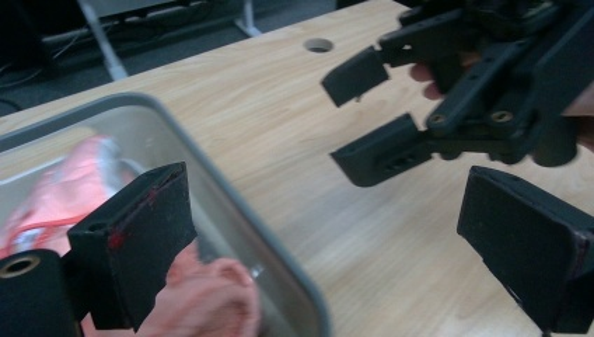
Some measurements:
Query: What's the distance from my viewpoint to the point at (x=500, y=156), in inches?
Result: About 4.4 in from the camera.
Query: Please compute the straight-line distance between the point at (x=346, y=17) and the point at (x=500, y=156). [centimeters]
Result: I get 54.2 cm.
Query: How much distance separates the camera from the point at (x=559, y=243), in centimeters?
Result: Roughly 6.2 cm.
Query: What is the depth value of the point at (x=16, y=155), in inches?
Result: Looks like 9.7 in.
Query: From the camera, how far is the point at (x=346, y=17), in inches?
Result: About 22.6 in.
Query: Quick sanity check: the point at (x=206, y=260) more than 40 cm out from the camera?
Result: no
